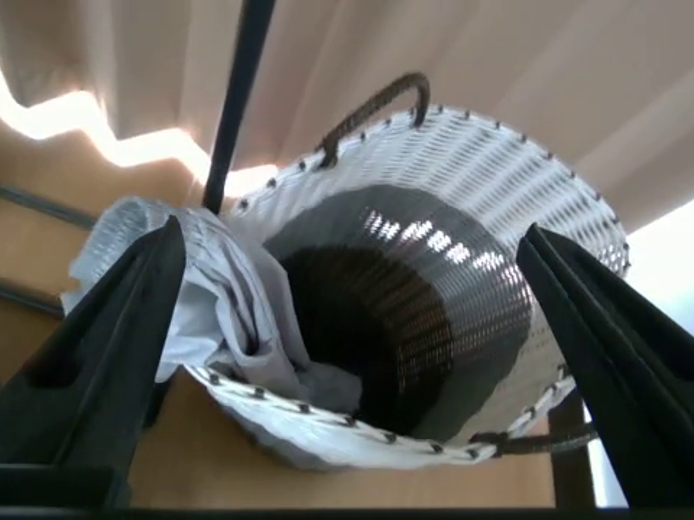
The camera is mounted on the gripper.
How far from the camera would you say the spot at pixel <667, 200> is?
Around 81.7 centimetres.
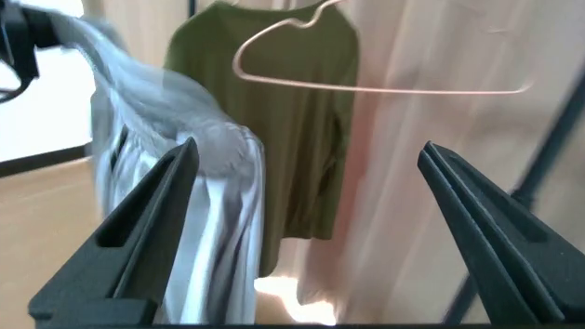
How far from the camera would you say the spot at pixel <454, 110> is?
Around 56.6 centimetres.
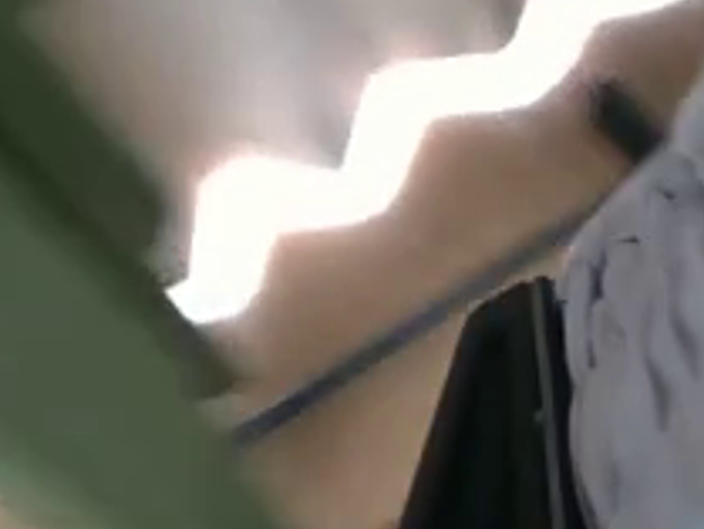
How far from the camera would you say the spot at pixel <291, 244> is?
Around 104.0 centimetres.
